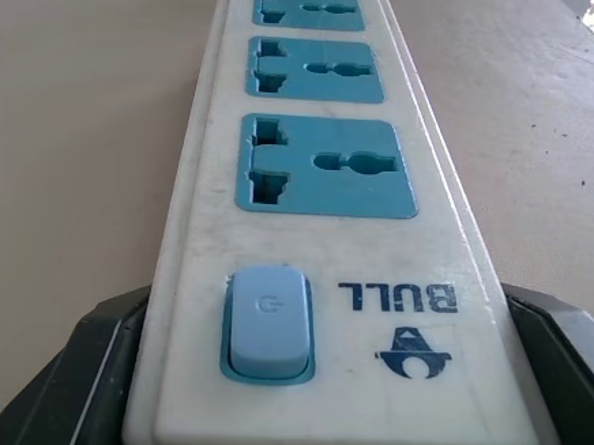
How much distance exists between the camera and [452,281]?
86 mm

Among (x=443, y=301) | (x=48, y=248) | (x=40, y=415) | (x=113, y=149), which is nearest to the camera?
(x=40, y=415)

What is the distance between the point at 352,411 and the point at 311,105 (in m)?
0.08

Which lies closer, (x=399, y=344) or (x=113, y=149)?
(x=399, y=344)

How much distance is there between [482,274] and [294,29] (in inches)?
3.97

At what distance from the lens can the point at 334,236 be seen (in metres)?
0.09

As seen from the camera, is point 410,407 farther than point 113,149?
No

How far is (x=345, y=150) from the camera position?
0.367 ft

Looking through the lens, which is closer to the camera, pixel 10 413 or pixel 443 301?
pixel 10 413

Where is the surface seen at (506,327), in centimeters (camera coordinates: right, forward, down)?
(3.0, 7.9, 1.5)

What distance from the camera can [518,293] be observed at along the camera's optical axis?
8.6 centimetres

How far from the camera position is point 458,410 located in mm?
69

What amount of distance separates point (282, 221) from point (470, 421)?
0.04 m

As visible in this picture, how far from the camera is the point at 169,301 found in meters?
0.08

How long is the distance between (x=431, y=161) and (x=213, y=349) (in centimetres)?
6.4

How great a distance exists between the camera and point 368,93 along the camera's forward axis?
13.3 centimetres

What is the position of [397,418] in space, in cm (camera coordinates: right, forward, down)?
(1.3, 6.8, 2.5)

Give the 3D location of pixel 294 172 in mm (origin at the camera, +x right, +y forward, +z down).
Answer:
(-1, 105, -10)

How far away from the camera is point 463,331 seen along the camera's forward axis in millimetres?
78

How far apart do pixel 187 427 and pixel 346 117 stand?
8.1 cm

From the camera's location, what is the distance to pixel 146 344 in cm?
7.3

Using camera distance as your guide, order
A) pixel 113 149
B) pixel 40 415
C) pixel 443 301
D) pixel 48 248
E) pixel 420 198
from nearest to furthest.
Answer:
1. pixel 40 415
2. pixel 443 301
3. pixel 420 198
4. pixel 48 248
5. pixel 113 149
